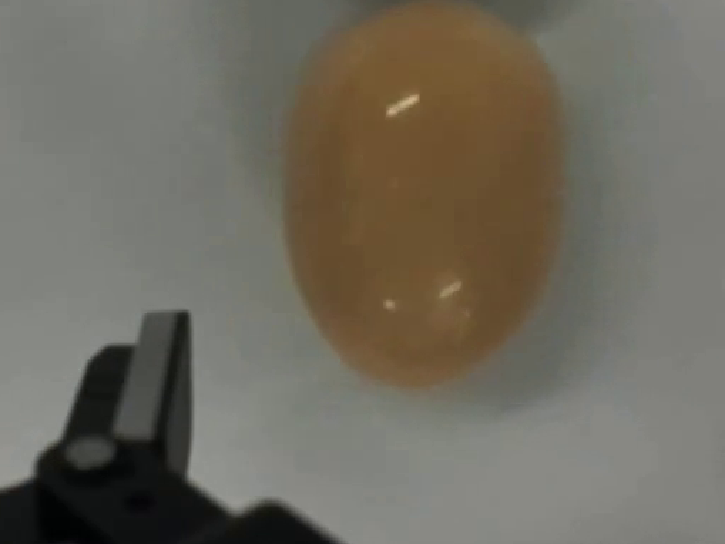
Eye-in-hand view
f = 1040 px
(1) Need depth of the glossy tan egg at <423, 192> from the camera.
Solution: 6.3 inches
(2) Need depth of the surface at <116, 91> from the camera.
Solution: 7.4 inches
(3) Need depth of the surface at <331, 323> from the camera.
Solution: 6.7 inches
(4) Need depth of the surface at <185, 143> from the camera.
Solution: 7.6 inches
